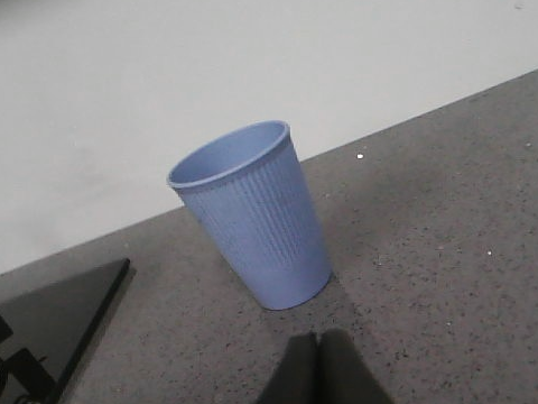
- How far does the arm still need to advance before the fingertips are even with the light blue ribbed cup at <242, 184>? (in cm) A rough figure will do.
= 20
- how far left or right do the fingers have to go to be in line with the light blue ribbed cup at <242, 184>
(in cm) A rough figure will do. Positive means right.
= -4
